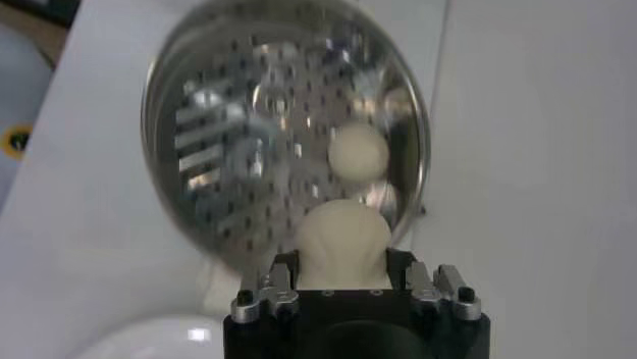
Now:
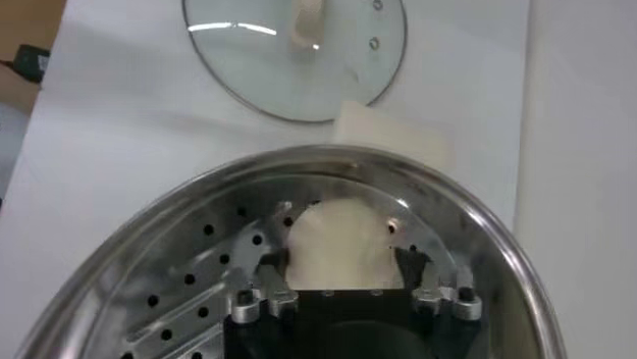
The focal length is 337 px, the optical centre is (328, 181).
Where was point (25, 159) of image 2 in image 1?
[80, 18]
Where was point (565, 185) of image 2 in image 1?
[464, 109]
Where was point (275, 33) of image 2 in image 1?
out of view
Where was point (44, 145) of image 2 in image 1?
[94, 11]
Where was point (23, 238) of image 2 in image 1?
[77, 74]
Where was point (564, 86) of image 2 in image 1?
[469, 42]
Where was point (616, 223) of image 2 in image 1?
[497, 142]
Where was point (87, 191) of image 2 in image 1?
[125, 49]
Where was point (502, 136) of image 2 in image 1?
[424, 69]
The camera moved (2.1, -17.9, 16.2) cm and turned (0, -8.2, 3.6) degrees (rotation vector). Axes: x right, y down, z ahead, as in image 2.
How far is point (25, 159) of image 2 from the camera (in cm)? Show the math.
Match in image 1: (80, 18)
Lens distortion: small
Without the rotation = (80, 18) rotated by (0, 8.2, -3.6) degrees = (139, 45)
Disparity in x = 139 - 25 = 114 px
Pixels from centre = 139 - 328 = -189 px
Depth = (focal length · move right - pixels from centre · move ahead) / disparity = (337 · 2.1 - (-189) · 16.2) / 114 = (707.7 - (-3061.8)) / 114 = 3769.5 / 114 = 33.1 cm
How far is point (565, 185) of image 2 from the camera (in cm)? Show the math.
Match in image 1: (464, 109)
Lens distortion: small
Without the rotation = (464, 109) rotated by (0, 8.2, -3.6) degrees = (519, 93)
Disparity in y = 93 - 185 = -92 px
Pixels from centre = 93 - 181 = -88 px
Depth = (focal length · move down - pixels from centre · move ahead) / disparity = (337 · (-17.9) - (-88) · 16.2) / (-92) = (-6032.3 - (-1425.6)) / (-92) = -4606.7 / (-92) = 50.1 cm
